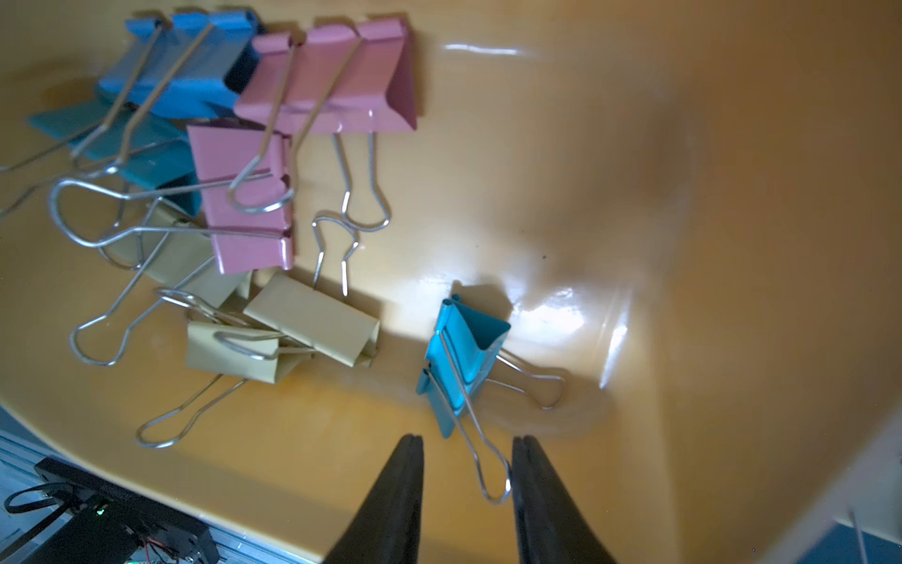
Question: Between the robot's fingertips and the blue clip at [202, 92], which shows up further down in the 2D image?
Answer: The robot's fingertips.

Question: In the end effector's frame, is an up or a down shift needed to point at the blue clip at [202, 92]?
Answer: Up.

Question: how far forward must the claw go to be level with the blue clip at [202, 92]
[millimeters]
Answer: About 49 millimeters.

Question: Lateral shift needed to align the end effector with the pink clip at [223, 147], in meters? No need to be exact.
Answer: Left by 0.08 meters.

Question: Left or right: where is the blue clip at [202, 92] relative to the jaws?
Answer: Left.

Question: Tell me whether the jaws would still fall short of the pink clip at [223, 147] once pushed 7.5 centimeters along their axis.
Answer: No.

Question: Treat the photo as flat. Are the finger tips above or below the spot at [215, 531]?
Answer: Above.

